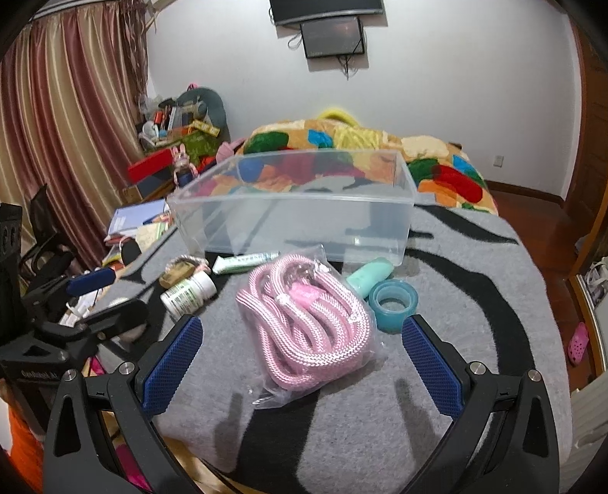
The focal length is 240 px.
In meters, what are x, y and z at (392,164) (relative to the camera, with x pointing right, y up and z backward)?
(0.122, 0.114, -0.298)

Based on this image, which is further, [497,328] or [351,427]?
[497,328]

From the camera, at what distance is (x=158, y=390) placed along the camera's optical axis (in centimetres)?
5.9

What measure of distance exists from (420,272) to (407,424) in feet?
0.453

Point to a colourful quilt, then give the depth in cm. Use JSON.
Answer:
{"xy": [439, 165], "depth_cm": 60.3}

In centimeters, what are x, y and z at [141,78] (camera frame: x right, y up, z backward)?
(-143.7, 152.2, -133.6)

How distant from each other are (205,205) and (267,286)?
11.3 centimetres

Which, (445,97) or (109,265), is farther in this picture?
(445,97)

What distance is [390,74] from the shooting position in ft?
3.929

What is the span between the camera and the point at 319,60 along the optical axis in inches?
49.51

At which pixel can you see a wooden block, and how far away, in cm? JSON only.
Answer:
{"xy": [178, 273], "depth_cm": 22.8}

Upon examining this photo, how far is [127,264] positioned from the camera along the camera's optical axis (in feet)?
1.977

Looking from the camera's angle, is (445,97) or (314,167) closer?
(314,167)

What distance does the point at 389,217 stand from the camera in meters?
0.188

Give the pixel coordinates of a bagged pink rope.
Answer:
[305,323]

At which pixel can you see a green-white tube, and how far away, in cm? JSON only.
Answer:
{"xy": [244, 262], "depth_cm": 23.4}

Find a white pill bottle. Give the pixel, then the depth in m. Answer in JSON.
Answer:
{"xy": [188, 294], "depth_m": 0.187}

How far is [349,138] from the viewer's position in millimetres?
798

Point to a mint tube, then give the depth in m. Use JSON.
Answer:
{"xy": [368, 275], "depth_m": 0.195}

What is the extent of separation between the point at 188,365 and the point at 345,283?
124mm

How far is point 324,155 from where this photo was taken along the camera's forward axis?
0.316 m

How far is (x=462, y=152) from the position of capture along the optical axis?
2.520 ft

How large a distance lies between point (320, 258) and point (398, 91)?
163.1cm
